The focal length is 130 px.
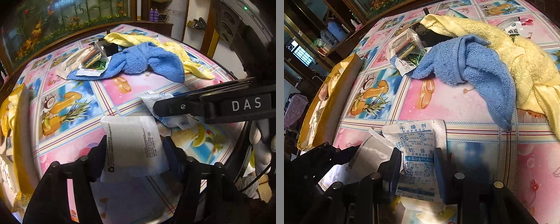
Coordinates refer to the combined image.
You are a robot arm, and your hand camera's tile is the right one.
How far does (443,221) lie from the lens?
0.09 metres

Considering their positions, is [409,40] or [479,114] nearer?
[479,114]

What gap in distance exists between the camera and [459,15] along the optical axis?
14.6 cm

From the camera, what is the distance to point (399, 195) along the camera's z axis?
11.9cm

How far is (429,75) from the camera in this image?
201mm

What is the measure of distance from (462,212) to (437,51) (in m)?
0.17

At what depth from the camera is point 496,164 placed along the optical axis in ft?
0.34

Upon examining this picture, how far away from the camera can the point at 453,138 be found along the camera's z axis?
0.14 meters

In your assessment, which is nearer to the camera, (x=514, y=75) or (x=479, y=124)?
(x=514, y=75)

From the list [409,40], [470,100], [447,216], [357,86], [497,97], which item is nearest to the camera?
[447,216]

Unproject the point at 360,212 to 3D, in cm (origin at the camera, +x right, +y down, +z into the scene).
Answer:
(-3.0, 5.0, 4.5)

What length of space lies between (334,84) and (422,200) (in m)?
0.33

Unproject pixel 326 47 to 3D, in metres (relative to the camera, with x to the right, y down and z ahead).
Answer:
(-1.428, -1.001, 1.422)

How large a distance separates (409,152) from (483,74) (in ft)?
0.39

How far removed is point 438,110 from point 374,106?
117mm

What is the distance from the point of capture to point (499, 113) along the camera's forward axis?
0.363 ft

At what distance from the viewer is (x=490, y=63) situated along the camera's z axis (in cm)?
10.4
